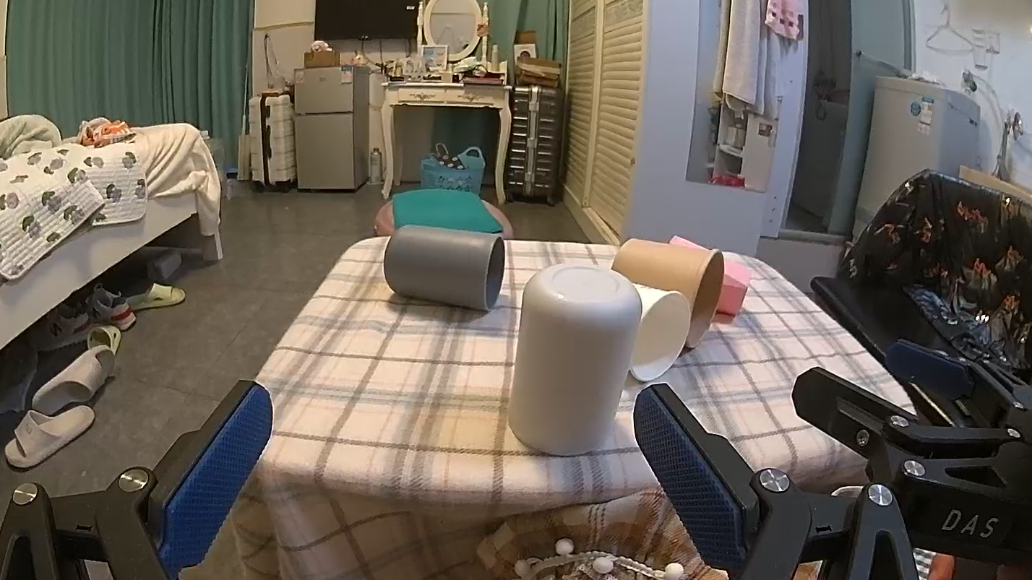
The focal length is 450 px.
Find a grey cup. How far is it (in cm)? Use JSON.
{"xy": [445, 265], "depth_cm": 39.1}
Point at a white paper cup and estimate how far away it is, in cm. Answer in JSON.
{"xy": [666, 314], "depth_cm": 30.4}
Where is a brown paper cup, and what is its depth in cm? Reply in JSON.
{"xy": [694, 271], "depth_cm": 32.0}
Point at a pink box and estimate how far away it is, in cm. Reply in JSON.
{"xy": [738, 275], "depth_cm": 38.2}
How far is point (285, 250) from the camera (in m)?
1.88
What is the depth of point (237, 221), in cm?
224.1
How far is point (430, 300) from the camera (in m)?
0.42
